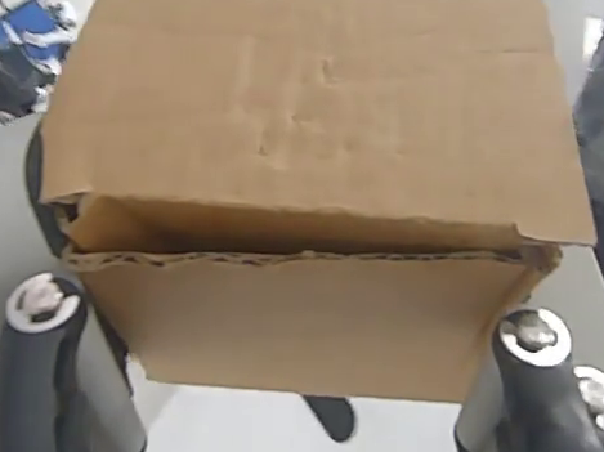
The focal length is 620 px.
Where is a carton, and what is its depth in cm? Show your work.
Location: (314, 95)
Opposite edges: (41, 132), (578, 161)
Size in pixels = sqrt((578 - 41)^2 + (161 - 132)^2) = 538 px
Real size ≈ 7.6 cm
Depth = focal length * real size / size in pixels = 620 * 7.6 / 538 = 8.8 cm
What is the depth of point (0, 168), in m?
0.094
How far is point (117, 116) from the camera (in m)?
0.089
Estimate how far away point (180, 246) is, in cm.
9.2
